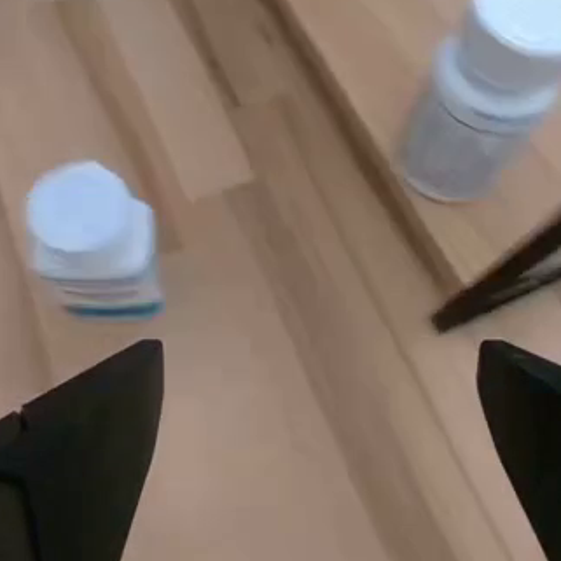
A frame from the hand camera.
- After a quarter turn to the right, which edge would the white cap at pixel [532, 21] be closer to, the bottom or top?
- bottom
- Which side should I shove the white cap at pixel [532, 21] from, right or left, so it slides out of the frame across the more distant side edge?
- right
